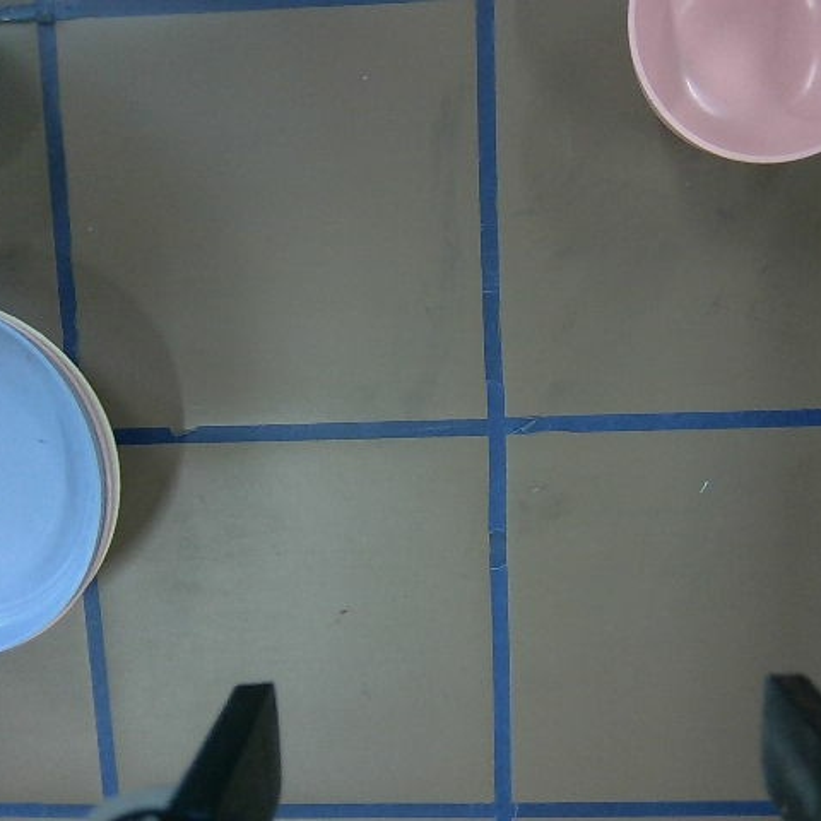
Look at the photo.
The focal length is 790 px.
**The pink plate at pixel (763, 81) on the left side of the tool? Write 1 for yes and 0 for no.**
0

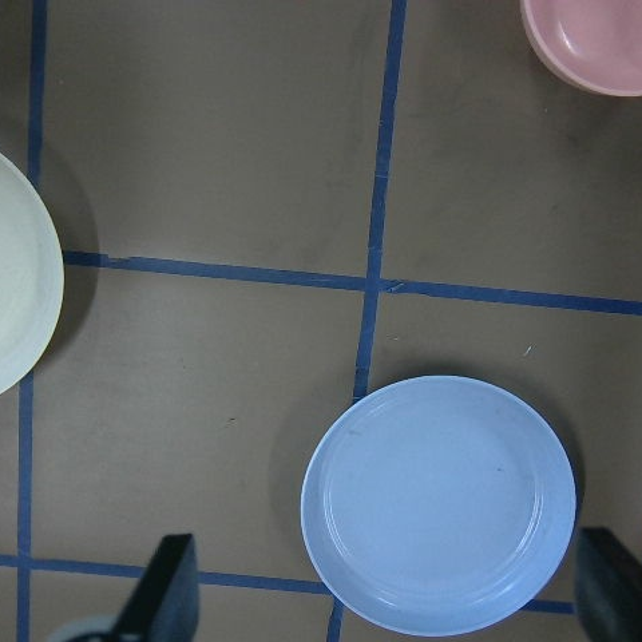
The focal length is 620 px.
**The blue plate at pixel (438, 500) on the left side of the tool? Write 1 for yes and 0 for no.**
0

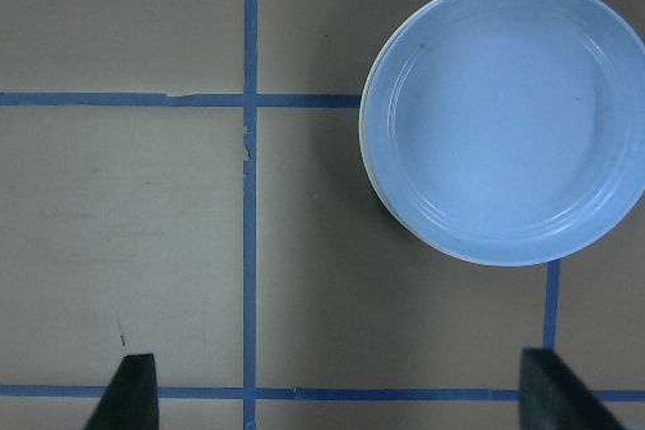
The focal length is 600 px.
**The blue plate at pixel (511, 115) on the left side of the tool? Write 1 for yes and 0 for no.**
0

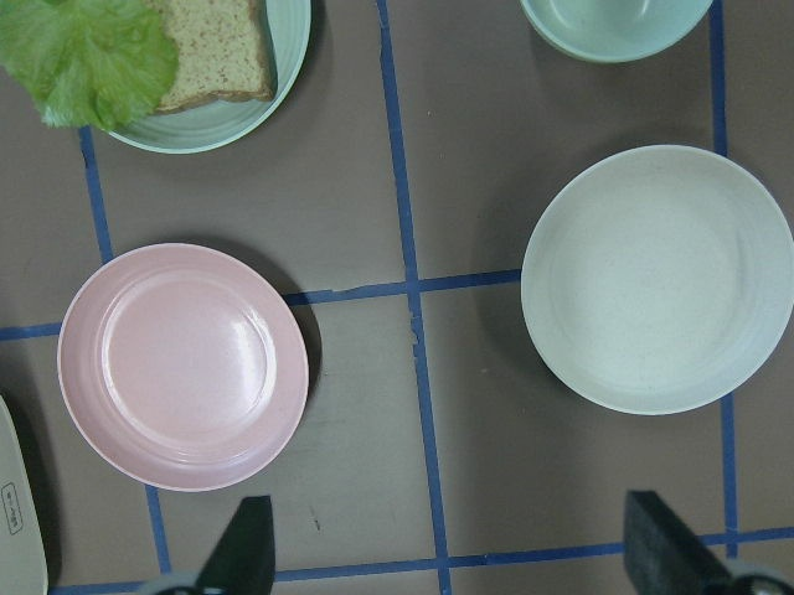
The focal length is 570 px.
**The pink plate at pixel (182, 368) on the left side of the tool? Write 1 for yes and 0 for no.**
1

